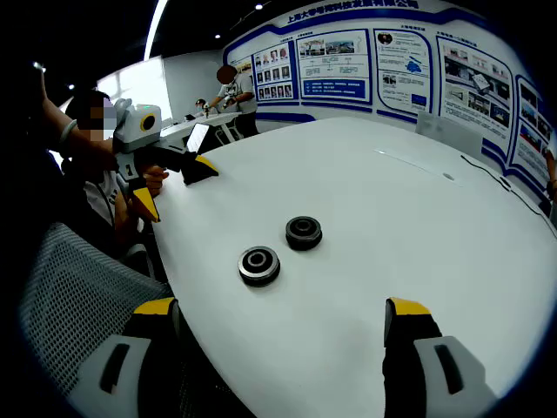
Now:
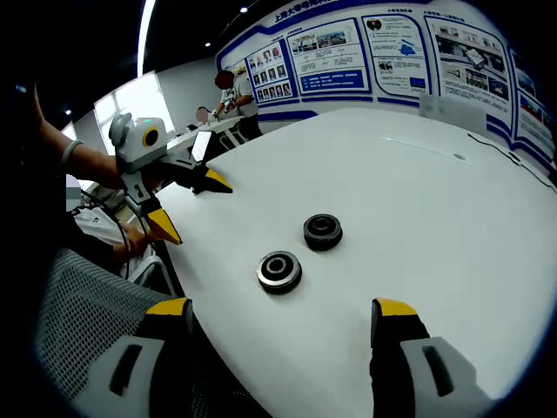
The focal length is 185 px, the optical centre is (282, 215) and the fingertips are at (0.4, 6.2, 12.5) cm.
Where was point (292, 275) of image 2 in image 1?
[270, 269]
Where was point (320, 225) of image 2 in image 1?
[302, 227]
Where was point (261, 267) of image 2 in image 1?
[242, 259]
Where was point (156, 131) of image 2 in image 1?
[153, 117]
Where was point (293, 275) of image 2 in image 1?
[272, 270]
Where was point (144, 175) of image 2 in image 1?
[136, 157]
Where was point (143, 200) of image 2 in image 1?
[131, 178]
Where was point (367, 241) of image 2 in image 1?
[347, 244]
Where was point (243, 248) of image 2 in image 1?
[226, 240]
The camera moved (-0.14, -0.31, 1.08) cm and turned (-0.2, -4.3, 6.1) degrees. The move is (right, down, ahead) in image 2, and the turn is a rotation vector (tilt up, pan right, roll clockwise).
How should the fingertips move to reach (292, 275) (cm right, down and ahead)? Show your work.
Match in image 1: (270, 269)
Lens distortion: small
Corrected for the turn = (270, 269) rotated by (0.2, 4.3, -6.1) degrees = (290, 268)
Disparity in y = 268 - 275 = -7 px, too small to triangulate
Depth ≈ 16.1 cm
Right of the camera ≈ 0.9 cm
Down from the camera ≈ 5.4 cm
From the fingertips = (right, down, depth) - fingertips = (0.9, 5.4, 16.1) - (0.4, 6.2, 12.5) = (0.5, -0.8, 3.6) cm
Between the fingers? no
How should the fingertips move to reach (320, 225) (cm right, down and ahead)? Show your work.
Match in image 1: (302, 227)
Lens distortion: small
Corrected for the turn = (302, 227) rotated by (0.2, 4.3, -6.1) degrees = (317, 224)
Disparity in x = 317 - 320 = -3 px, too small to triangulate
Depth ≈ 20.6 cm
Right of the camera ≈ 4.4 cm
Down from the camera ≈ 1.2 cm
From the fingertips = (right, down, depth) - fingertips = (4.4, 1.2, 20.6) - (0.4, 6.2, 12.5) = (4.0, -5.0, 8.1) cm
Between the fingers? no
